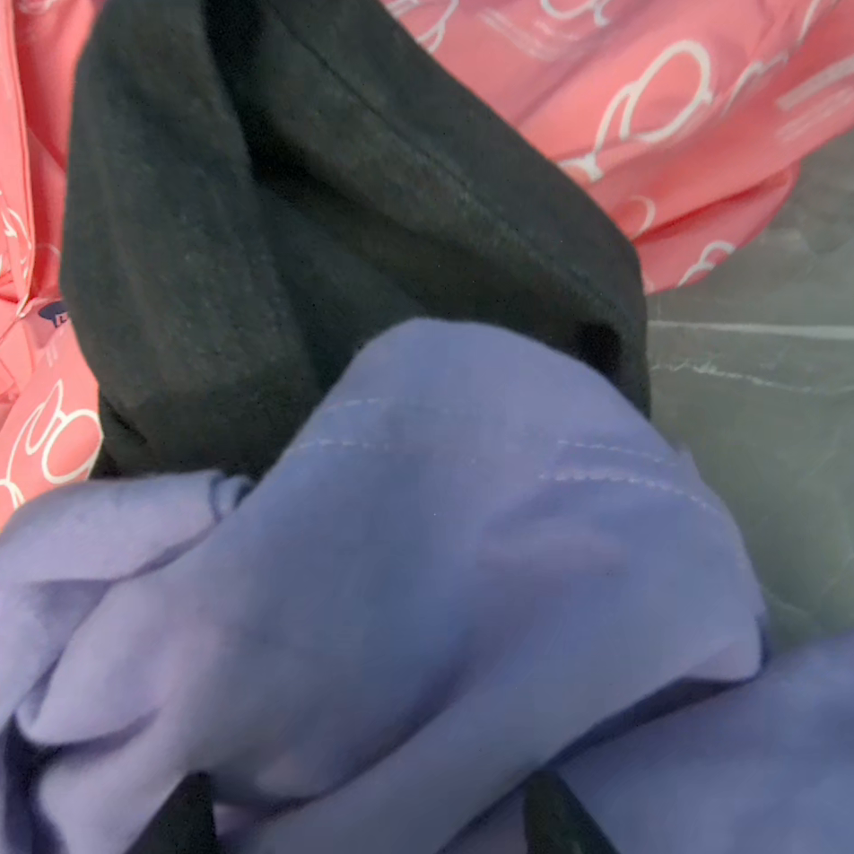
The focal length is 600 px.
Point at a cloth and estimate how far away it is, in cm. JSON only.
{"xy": [231, 279], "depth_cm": 10.1}
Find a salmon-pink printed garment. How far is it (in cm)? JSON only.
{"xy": [674, 58], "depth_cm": 14.3}
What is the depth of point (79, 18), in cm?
25.6
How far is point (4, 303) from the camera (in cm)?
29.9
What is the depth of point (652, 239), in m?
0.191
